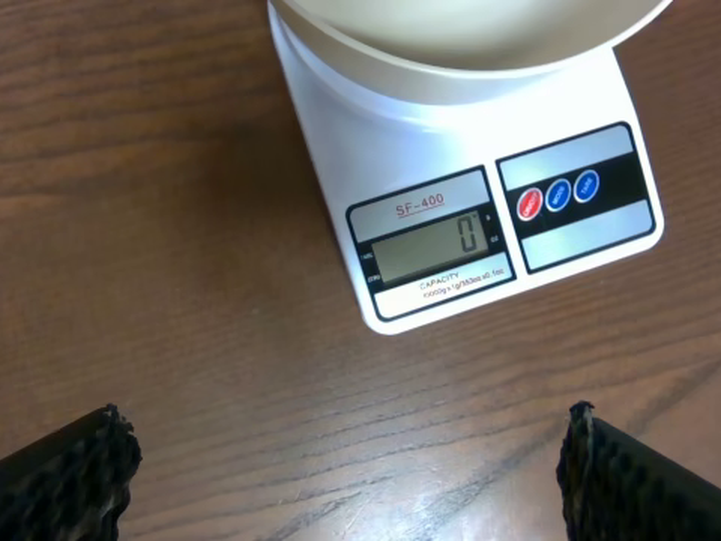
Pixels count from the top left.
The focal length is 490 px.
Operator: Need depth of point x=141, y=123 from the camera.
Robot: About 0.238 metres from the camera.
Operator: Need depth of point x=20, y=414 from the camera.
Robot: About 0.224 metres from the camera.
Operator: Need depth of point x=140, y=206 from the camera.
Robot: About 0.235 metres from the camera.
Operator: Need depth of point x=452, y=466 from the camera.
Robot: About 0.235 metres from the camera.
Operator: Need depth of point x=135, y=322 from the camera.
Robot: About 0.231 metres from the camera.
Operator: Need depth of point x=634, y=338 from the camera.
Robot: About 0.245 metres from the camera.
